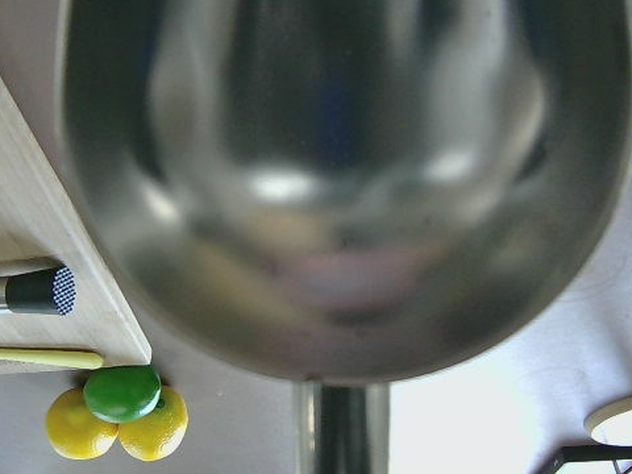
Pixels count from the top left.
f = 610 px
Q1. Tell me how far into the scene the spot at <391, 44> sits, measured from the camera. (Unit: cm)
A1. 11.3 cm

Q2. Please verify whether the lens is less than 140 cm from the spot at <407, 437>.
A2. Yes

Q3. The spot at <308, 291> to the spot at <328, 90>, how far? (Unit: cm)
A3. 3.7 cm

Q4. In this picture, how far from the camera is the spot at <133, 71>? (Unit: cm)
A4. 11.0 cm

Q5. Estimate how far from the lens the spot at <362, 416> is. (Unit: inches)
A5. 4.0 in

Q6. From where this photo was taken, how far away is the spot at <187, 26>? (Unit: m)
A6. 0.110 m

